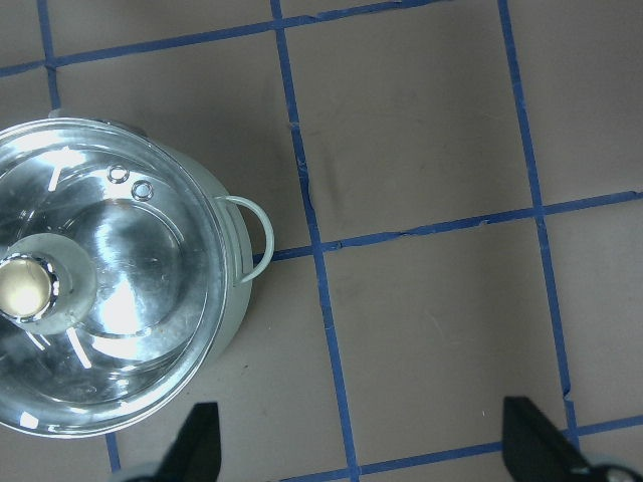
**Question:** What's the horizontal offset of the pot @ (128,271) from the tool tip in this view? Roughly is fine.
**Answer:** left: 19 centimetres

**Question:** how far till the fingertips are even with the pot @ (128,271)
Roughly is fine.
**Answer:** ~27 centimetres

